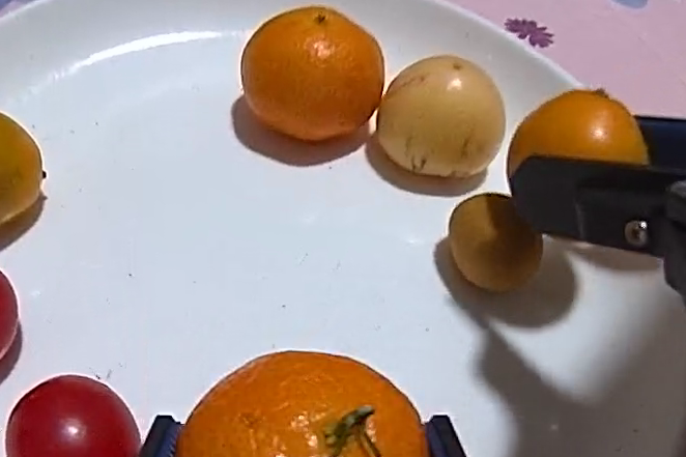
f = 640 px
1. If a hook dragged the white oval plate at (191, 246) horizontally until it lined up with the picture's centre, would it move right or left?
Right.
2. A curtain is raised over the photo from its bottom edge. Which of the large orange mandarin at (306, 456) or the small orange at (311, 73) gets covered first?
The large orange mandarin.
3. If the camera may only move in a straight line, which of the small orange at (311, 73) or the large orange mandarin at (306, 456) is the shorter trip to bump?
The large orange mandarin.
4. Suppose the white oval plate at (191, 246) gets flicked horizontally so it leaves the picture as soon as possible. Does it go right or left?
Left.
